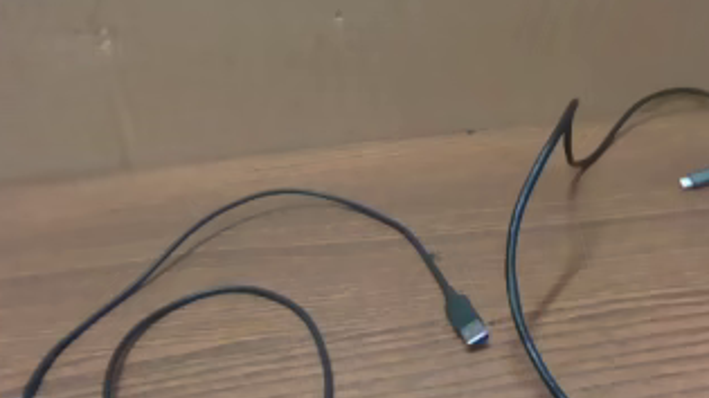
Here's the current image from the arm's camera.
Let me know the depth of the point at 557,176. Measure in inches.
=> 21.3 inches.
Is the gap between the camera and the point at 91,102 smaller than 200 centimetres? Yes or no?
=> Yes.
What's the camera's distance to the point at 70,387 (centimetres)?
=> 39.2 centimetres.
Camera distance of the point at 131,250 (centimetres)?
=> 51.0 centimetres.
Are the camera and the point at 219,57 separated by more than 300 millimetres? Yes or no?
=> Yes.
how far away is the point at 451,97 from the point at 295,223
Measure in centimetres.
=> 18.9 centimetres.
